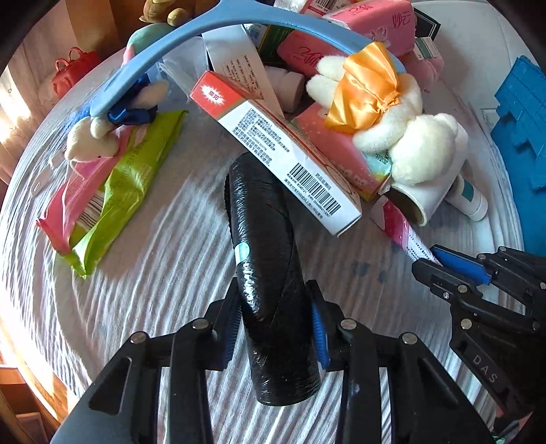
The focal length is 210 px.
true distance the spot at pixel <239, 356> to the spot at pixel <215, 404> (cm): 4.5
true distance the spot at pixel <253, 263> to the spot at pixel <165, 230> (cm): 8.4
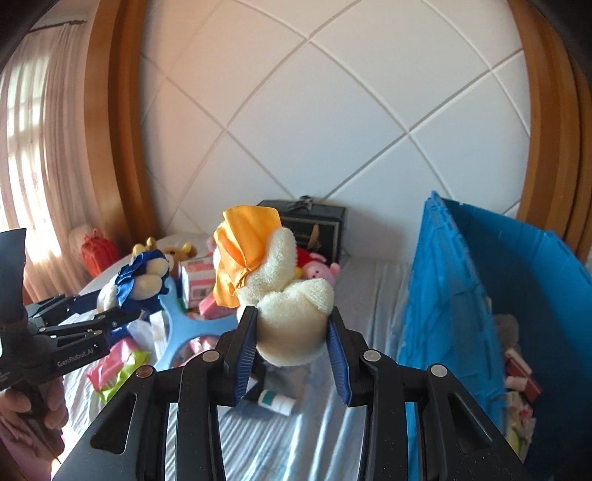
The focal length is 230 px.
true distance the spot at pixel <213, 402> to the spot at pixel <251, 338> (cm): 3.7
true distance the spot at pixel <262, 315> to the spot at pixel <415, 389> (cm): 7.7
